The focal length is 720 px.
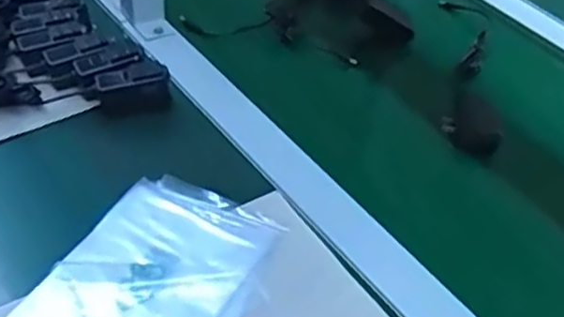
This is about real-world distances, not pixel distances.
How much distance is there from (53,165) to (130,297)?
0.212 meters

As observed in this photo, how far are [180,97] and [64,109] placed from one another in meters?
0.115

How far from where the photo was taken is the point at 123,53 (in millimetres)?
744

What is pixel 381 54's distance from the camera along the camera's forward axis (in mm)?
911

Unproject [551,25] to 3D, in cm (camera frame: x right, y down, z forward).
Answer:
(34.1, -16.8, 90.4)

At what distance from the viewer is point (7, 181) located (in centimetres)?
69.9

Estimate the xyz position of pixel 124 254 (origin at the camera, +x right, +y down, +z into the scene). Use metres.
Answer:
(-0.130, 0.079, 0.597)

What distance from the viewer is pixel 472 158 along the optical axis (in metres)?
0.756

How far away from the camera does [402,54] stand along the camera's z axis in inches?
35.40

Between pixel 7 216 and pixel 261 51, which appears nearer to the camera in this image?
pixel 7 216

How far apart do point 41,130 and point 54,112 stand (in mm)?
23

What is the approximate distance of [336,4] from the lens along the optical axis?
950 mm

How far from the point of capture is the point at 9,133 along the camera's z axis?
707 millimetres

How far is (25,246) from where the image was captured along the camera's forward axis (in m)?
0.697

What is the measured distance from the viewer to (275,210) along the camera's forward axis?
65.7cm

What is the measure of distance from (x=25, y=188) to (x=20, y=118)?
2.78 inches

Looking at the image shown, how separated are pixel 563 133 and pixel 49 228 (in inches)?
23.55

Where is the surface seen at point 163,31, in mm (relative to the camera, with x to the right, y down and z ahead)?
(-139, -149, 850)

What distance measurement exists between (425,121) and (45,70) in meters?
0.403
